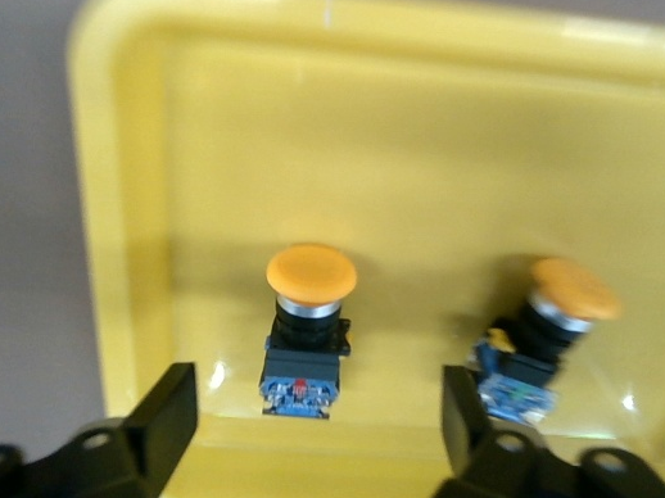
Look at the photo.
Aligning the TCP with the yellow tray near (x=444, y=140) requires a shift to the right.
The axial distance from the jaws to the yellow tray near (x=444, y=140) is 6 cm.
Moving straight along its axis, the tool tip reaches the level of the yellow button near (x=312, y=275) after 6 cm.
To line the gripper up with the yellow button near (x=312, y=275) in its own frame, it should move 1 cm left and 2 cm up.
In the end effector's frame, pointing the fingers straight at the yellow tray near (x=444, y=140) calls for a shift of 5 cm right and 8 cm up.
